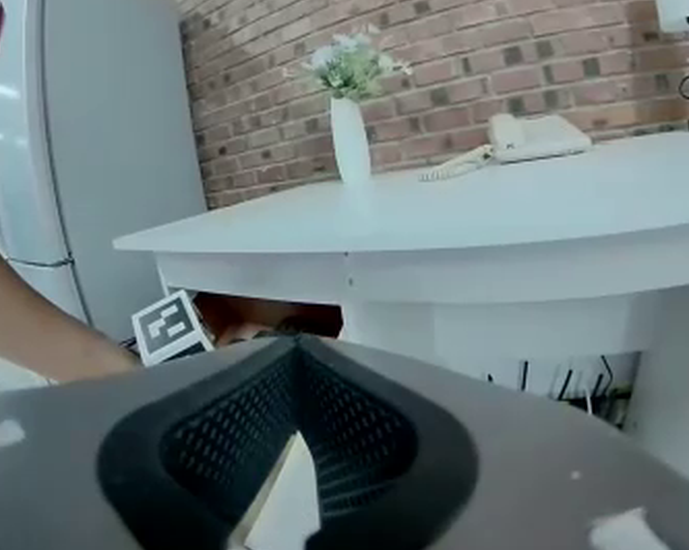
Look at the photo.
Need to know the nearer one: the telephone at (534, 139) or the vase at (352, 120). The telephone
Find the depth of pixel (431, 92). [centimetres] Roughly 69.2 cm
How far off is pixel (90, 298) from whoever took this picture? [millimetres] Roughly 687 mm
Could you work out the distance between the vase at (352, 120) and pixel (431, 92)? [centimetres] Roughly 25.8 cm
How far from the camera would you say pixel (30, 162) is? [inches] Roughly 19.3 in
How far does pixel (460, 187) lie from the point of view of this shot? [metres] Roughly 0.380 m
